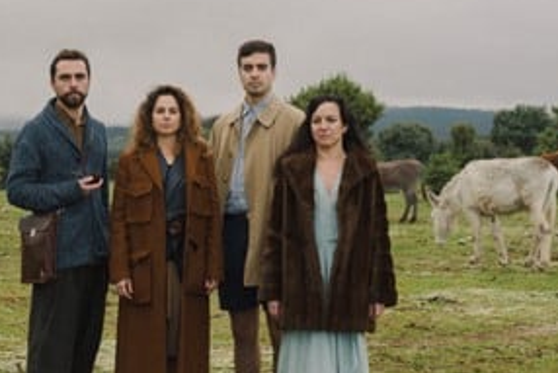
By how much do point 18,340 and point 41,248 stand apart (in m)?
4.96

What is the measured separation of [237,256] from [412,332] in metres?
6.19

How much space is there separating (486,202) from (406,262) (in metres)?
1.93

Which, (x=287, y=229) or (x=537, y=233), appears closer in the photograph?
(x=287, y=229)

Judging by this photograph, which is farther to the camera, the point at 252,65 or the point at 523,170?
the point at 523,170

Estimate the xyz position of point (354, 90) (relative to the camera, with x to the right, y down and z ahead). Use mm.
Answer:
(4268, -5471, 63467)

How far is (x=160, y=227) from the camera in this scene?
22.7ft

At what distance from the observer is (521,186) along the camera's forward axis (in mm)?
21110

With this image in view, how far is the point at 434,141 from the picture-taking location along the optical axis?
7390cm

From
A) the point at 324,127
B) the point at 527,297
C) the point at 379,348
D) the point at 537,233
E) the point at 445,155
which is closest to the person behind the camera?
the point at 324,127

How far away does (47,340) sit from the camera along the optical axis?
7.20 meters

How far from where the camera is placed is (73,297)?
7.23 meters

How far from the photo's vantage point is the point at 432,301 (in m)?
15.7

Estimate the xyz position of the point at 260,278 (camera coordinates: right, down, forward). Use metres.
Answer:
(-0.11, 0.56, 6.73)

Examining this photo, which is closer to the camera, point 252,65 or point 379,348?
point 252,65

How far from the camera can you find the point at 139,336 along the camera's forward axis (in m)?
6.92

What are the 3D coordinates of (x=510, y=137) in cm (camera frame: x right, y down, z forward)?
(1398, -298, 6823)

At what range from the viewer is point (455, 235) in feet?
95.2

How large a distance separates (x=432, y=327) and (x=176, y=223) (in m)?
7.09

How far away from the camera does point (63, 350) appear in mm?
7226

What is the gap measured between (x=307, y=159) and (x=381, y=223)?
1.92 ft

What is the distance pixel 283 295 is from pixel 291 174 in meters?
0.73

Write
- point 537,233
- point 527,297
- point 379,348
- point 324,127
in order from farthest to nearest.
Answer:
point 537,233 > point 527,297 > point 379,348 > point 324,127
